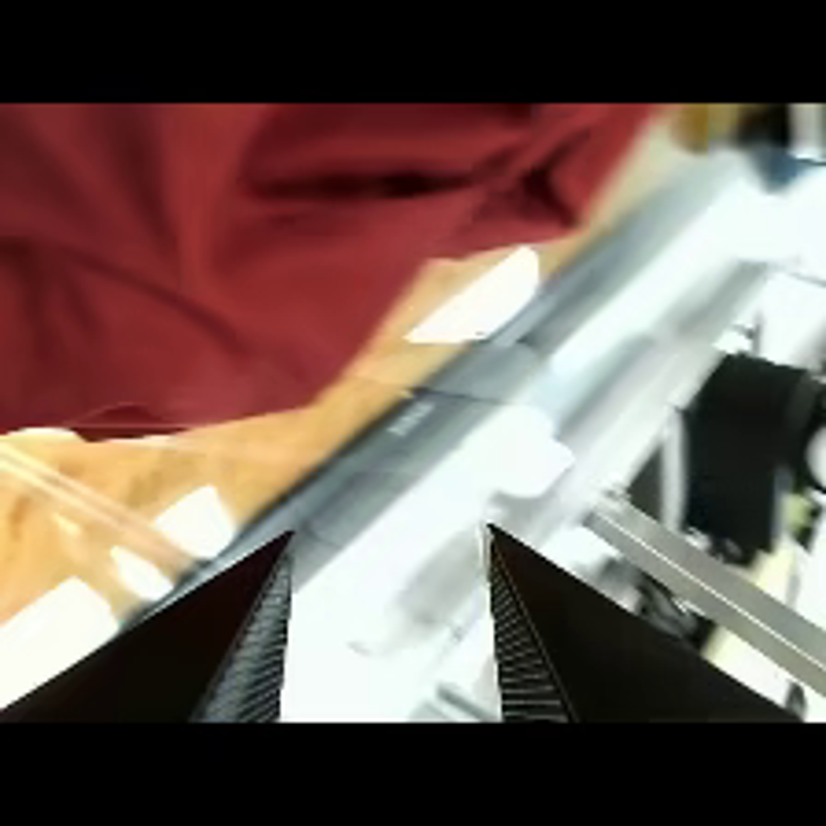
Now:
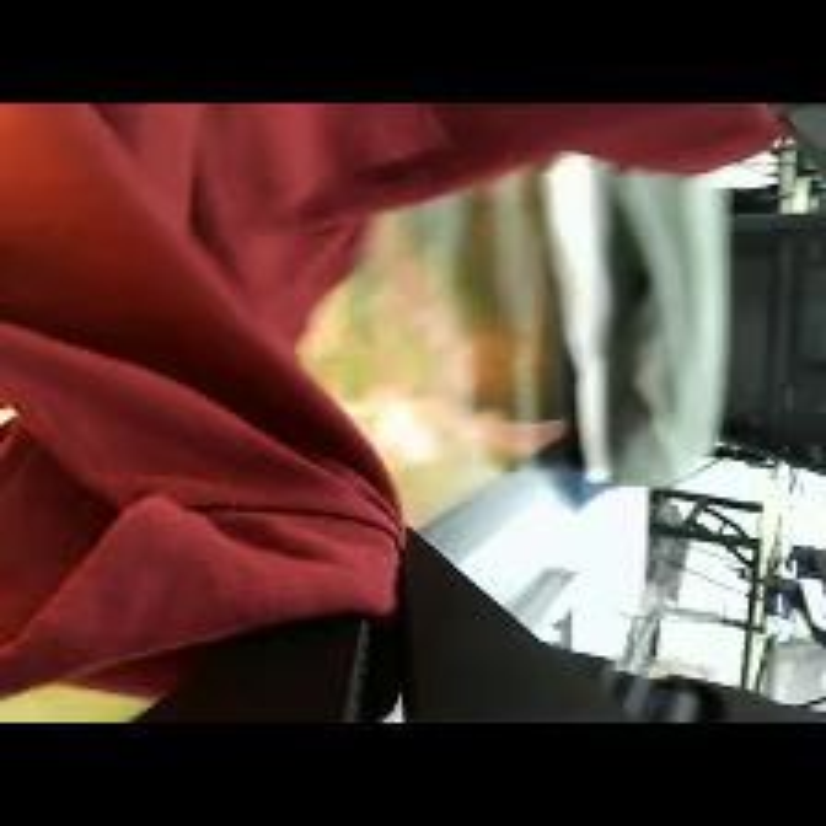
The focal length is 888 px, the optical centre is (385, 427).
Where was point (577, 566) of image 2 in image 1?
[781, 260]
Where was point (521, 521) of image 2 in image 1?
[717, 221]
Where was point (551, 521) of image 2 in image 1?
[753, 215]
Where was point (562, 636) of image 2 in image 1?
[758, 339]
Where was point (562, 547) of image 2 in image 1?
[764, 242]
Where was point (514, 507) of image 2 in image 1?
[709, 205]
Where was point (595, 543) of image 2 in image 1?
[805, 231]
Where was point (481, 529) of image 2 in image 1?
[668, 238]
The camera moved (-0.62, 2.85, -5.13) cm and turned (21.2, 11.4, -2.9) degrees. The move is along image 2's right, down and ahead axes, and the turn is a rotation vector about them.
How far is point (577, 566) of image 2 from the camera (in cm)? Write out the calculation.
Match in image 1: (781, 260)
Lens distortion: small
With the camera's turn undone = (781, 260) rotated by (-21.2, -11.4, 2.9) degrees = (583, 608)
Shift in y = 608 − 566 = 42 px
Pixels from centre = 608 − 427 = 181 px
Depth = (focal length × move down − pixels from centre × move ahead) / shift = (888 × 2.85 − 181 × (-5.13)) / 42 = (2530.8 − (-928.53)) / 42 = 3459.33 / 42 = 82.4 cm
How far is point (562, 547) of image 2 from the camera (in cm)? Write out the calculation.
Match in image 1: (764, 242)
Lens distortion: small
With the camera's turn undone = (764, 242) rotated by (-21.2, -11.4, 2.9) degrees = (567, 590)
Shift in y = 590 − 547 = 43 px
Pixels from centre = 590 − 427 = 163 px
Depth = (focal length × move down − pixels from centre × move ahead) / shift = (888 × 2.85 − 163 × (-5.13)) / 43 = (2530.8 − (-836.19)) / 43 = 3366.99 / 43 = 78.3 cm
